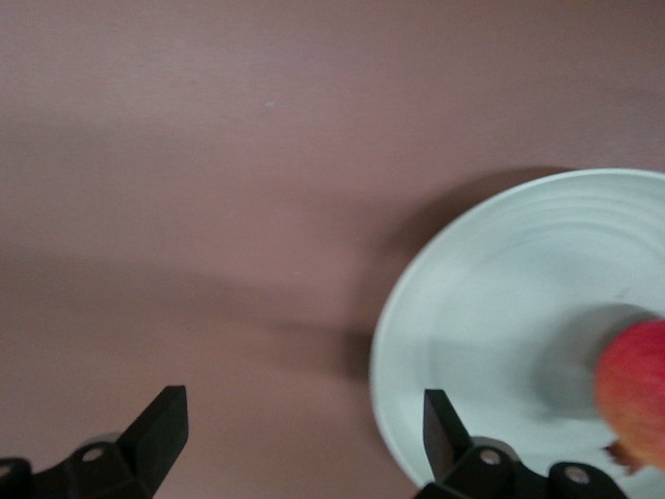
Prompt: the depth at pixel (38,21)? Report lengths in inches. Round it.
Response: 9

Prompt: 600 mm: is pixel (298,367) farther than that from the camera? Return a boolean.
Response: False

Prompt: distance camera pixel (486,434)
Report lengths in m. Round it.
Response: 0.26

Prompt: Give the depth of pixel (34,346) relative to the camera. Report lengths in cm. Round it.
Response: 27

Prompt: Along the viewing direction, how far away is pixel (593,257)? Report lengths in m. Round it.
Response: 0.23

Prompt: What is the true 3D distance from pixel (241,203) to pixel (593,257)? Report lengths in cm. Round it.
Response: 20

